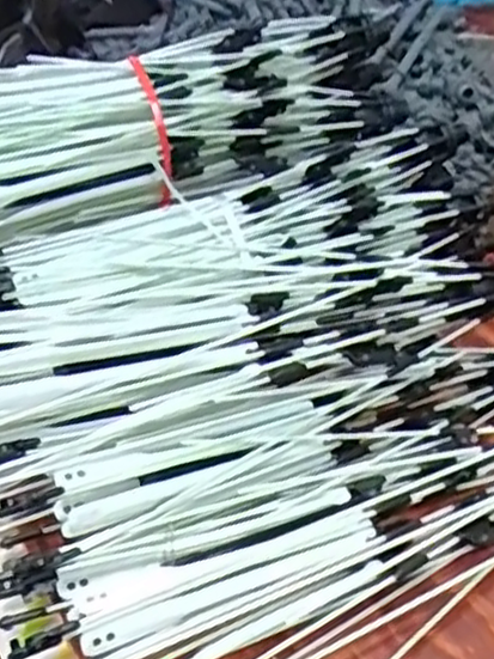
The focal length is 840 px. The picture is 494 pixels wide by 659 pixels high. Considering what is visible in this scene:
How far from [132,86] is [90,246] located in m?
0.099

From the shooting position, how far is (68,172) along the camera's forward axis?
0.502 meters

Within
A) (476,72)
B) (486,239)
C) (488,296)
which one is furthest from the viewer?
(476,72)

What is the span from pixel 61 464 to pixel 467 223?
0.981 feet

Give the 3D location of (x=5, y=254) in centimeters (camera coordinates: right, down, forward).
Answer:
(-14.4, -4.5, 49.8)

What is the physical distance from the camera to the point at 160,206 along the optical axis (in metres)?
0.544

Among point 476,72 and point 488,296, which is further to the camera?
point 476,72

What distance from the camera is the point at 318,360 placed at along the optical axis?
17.08 inches

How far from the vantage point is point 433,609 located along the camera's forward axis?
1.272ft

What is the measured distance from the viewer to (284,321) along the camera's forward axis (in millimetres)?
426

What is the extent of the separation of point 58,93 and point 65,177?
2.07 inches

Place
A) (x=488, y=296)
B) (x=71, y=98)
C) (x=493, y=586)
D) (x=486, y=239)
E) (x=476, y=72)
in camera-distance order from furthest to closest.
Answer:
(x=476, y=72) > (x=486, y=239) > (x=71, y=98) > (x=488, y=296) > (x=493, y=586)

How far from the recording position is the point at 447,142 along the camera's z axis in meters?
0.556

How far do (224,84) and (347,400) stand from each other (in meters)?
0.219

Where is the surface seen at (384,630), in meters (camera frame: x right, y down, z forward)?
(0.063, 0.139, 0.382)

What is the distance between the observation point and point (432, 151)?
1.806ft

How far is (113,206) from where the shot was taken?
52.8 centimetres

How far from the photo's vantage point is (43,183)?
49.9 centimetres

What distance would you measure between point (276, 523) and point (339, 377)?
0.083 metres

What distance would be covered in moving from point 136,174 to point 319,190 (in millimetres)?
115

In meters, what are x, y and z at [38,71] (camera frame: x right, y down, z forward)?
(-0.131, -0.162, 0.531)

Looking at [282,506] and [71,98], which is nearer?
[282,506]

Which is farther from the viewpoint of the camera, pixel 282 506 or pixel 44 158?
pixel 44 158
